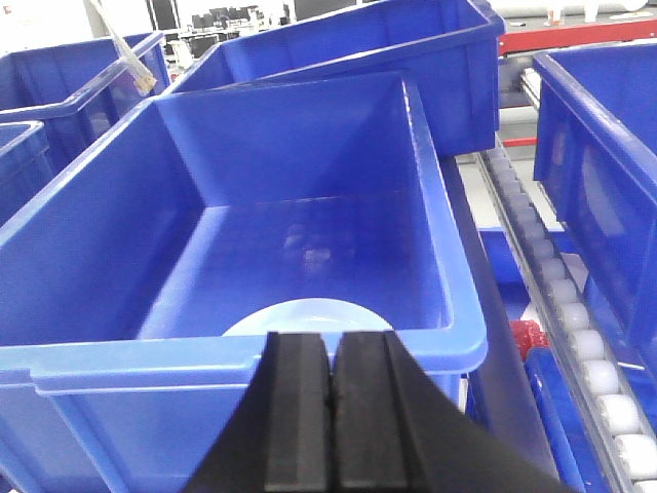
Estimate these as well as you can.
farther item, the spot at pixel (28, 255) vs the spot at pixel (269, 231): The spot at pixel (269, 231)
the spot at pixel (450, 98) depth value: 68 centimetres
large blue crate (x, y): (308, 184)
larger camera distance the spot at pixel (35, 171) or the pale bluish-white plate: The spot at pixel (35, 171)
